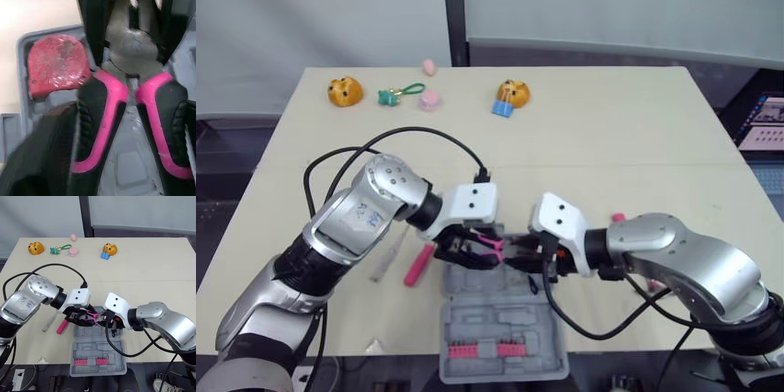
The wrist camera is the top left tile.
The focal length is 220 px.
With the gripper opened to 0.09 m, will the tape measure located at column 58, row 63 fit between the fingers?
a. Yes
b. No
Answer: a.
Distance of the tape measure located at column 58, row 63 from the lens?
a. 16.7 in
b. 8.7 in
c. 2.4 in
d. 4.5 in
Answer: b.
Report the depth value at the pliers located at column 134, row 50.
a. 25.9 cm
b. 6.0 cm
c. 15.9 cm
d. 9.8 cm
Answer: d.
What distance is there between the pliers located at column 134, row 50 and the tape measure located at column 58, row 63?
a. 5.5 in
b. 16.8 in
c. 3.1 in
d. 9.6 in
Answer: a.
